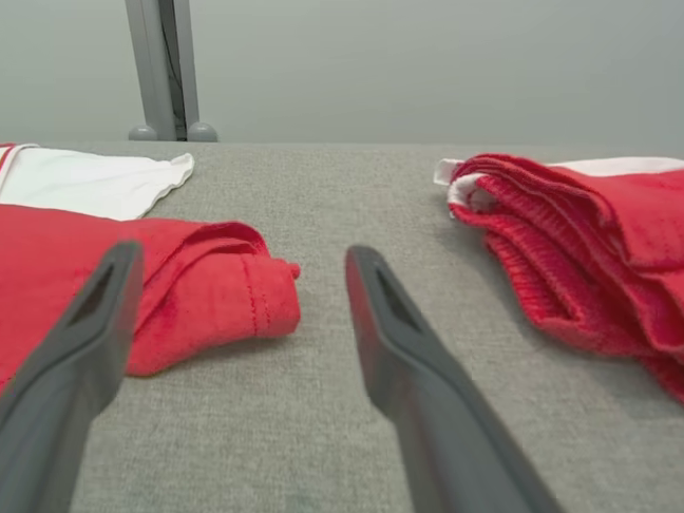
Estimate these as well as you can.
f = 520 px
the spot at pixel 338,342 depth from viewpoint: 203 millimetres
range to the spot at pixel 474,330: 216 millimetres
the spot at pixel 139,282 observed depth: 95 millimetres
